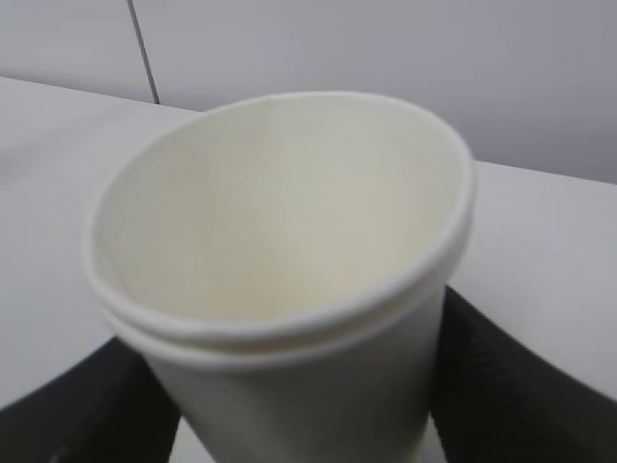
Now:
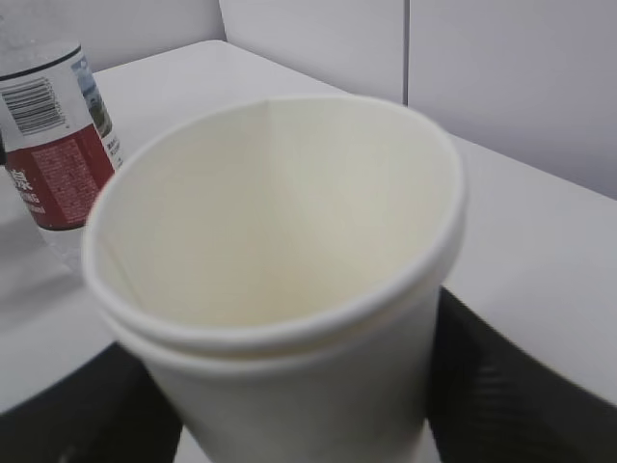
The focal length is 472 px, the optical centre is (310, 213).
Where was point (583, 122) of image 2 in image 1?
[318, 76]
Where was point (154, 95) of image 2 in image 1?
out of view
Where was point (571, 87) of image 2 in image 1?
[299, 43]
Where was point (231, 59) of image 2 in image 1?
out of view
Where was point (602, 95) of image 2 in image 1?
[324, 44]
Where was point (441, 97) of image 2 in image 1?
[195, 80]
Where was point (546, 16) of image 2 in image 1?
out of view
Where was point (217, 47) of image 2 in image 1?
out of view
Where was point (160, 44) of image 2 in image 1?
out of view
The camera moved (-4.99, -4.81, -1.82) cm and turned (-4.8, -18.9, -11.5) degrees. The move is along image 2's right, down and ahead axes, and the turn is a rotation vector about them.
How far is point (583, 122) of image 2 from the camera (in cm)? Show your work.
Match in image 1: (318, 76)
Lens distortion: small
With the camera's turn undone = (318, 76) rotated by (4.8, 18.9, 11.5) degrees = (518, 41)
Disparity in y = 41 − 122 = -81 px
Pixels from centre = 41 − 213 = -172 px
Depth = (focal length × move down − pixels from centre × move ahead) / disparity = (472 × (-4.81) − (-172) × (-1.82)) / (-81) = (-2270.32 − 313.04) / (-81) = -2583.36 / (-81) = 31.9 cm
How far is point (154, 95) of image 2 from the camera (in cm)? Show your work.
Match in image 1: out of view, so can't triangulate
Estimated depth ≈ 56.3 cm
